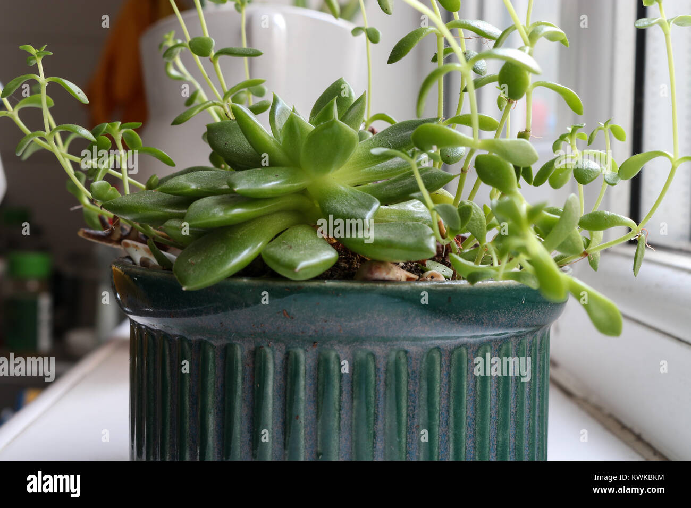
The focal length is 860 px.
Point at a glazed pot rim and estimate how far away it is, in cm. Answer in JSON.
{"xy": [322, 283], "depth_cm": 25.0}
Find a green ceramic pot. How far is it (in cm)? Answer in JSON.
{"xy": [334, 367], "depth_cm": 26.1}
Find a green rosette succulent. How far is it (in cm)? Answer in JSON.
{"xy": [294, 192], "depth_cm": 27.5}
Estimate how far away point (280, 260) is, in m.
0.240
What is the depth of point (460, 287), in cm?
25.2
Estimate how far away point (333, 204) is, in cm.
25.6
